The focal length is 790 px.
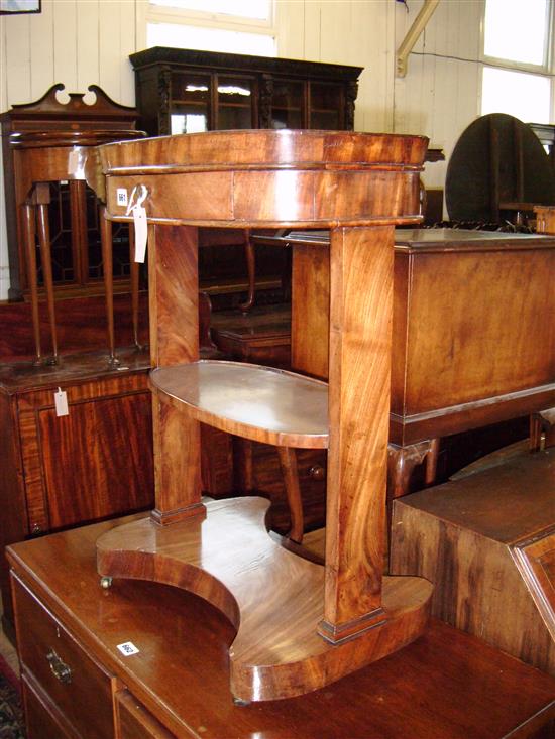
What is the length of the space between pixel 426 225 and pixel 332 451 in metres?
4.45

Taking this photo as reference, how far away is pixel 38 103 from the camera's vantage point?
4.16m

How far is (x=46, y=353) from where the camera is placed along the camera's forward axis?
2.62 m

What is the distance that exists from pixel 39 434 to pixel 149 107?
9.71ft

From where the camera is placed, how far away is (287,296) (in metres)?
3.72

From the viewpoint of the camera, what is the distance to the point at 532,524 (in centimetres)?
142

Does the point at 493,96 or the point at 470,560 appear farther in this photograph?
the point at 493,96

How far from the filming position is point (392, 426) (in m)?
1.60

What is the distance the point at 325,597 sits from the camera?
118cm

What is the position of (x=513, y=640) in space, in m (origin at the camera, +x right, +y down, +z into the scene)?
(0.40, 0.46, 1.34)

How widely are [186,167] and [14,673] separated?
5.78 ft

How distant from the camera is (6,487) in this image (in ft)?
7.44

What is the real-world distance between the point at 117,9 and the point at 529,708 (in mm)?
4671

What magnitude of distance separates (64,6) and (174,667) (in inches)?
169

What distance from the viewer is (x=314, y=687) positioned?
116 centimetres

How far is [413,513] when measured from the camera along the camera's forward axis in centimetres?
150

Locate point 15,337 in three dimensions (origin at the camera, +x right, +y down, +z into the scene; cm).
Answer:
(-85, -10, 254)

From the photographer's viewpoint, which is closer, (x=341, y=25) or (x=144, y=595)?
(x=144, y=595)

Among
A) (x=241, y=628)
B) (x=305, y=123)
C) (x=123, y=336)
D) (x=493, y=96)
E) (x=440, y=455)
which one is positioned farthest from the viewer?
(x=493, y=96)

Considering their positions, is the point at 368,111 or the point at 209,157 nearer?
the point at 209,157

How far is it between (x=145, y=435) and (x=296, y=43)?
420 centimetres

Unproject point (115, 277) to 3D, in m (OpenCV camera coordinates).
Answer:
(-0.91, -0.52, 4.43)

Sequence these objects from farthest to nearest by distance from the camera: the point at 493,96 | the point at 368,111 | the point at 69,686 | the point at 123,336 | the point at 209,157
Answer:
1. the point at 493,96
2. the point at 368,111
3. the point at 123,336
4. the point at 69,686
5. the point at 209,157
